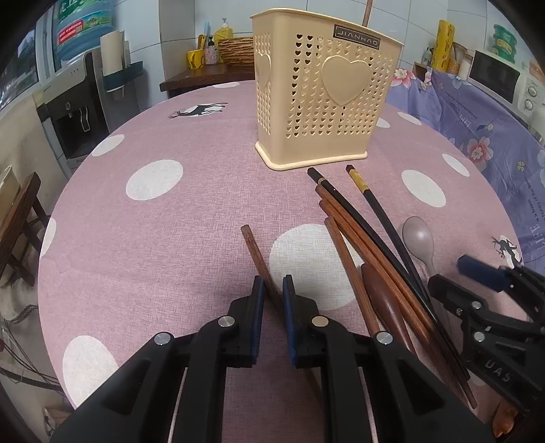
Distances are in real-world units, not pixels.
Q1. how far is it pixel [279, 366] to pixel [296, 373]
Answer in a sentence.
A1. The vector from pixel [279, 366] to pixel [296, 373] has a length of 1.1 centimetres.

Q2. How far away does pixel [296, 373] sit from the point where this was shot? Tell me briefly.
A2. Pixel [296, 373] is at a depth of 9.8 centimetres.

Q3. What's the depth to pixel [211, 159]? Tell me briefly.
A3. Pixel [211, 159] has a depth from the camera of 21.8 centimetres.

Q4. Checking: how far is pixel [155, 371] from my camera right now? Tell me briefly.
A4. Pixel [155, 371] sits 4.6 centimetres from the camera.

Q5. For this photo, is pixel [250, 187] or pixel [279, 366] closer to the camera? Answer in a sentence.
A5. Of pixel [250, 187] and pixel [279, 366], nearest the camera position is pixel [279, 366].

